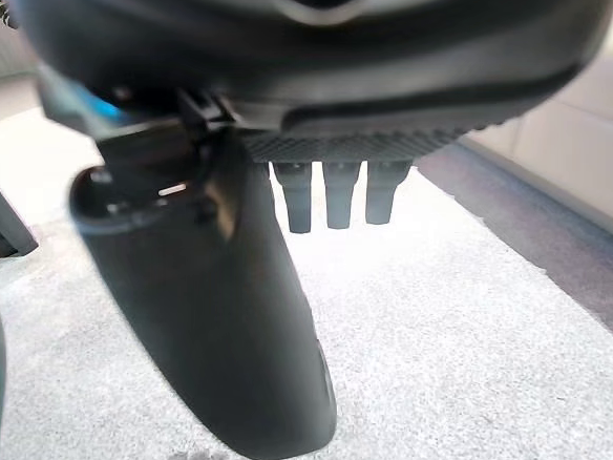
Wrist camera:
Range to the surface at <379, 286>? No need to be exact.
58 cm
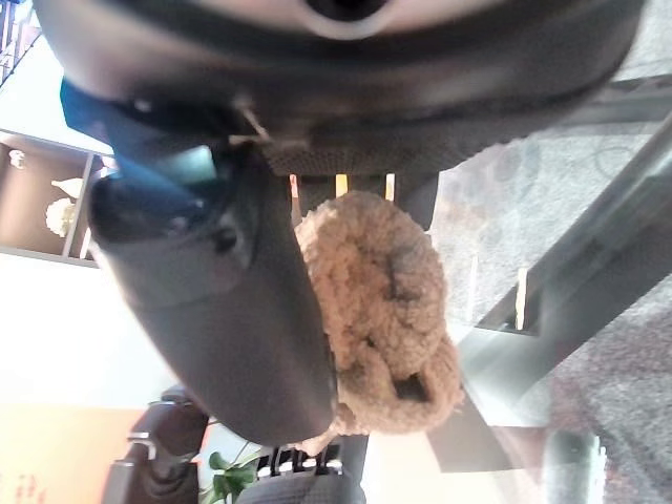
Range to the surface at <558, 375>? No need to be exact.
24 cm
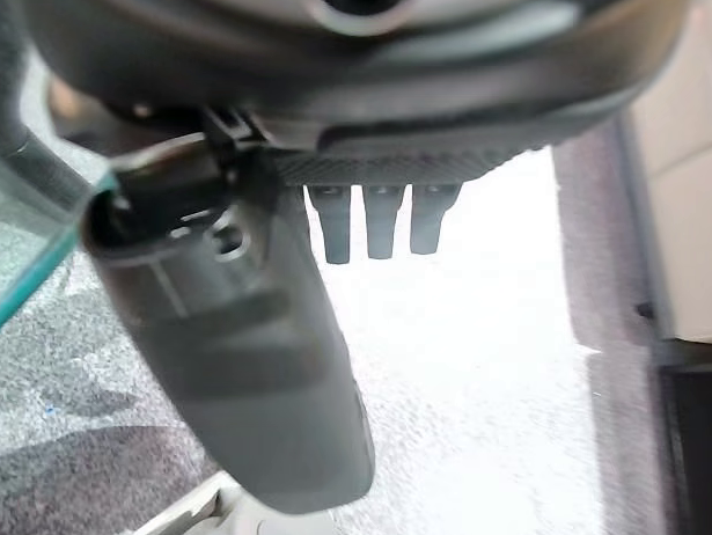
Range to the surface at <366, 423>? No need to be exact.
10 cm
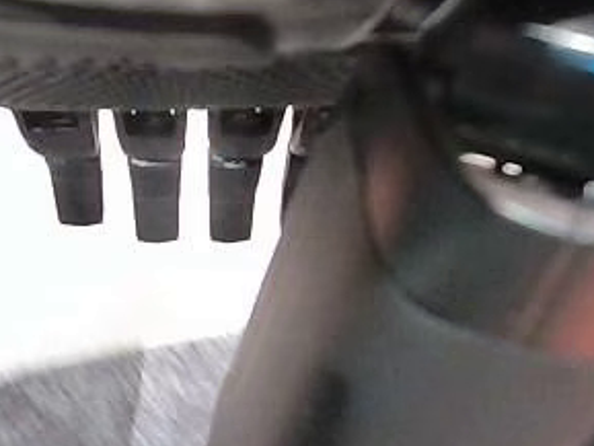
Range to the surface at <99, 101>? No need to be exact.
8 cm
